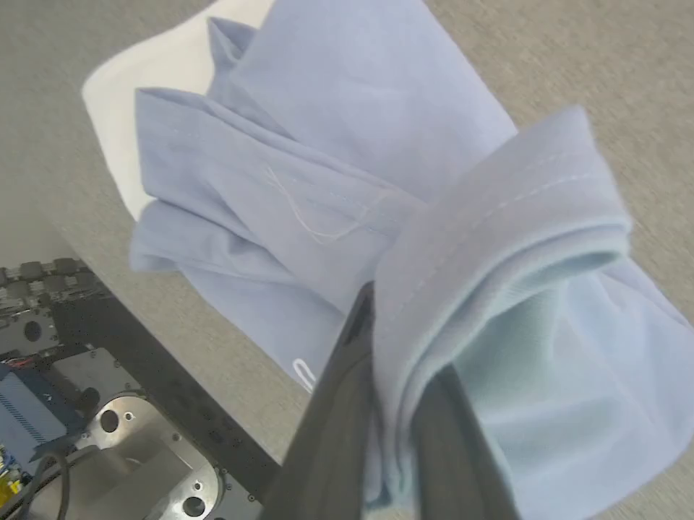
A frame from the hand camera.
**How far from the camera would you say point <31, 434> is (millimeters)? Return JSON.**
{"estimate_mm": 402}

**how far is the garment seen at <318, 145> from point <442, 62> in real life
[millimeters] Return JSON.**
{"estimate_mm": 67}

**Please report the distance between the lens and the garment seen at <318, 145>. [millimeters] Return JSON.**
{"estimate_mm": 165}

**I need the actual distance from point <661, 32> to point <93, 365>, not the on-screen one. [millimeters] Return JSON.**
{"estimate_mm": 589}

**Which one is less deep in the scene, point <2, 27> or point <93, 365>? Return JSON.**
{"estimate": "point <2, 27>"}

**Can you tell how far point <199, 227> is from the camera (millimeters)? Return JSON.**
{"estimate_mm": 173}

